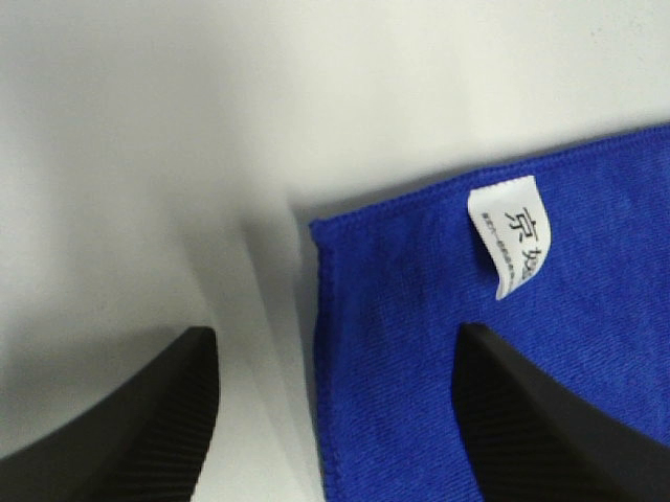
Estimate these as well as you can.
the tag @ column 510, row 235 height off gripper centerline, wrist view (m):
up 0.017
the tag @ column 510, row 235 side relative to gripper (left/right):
right
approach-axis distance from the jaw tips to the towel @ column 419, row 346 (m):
0.025
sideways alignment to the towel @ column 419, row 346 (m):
right 0.025
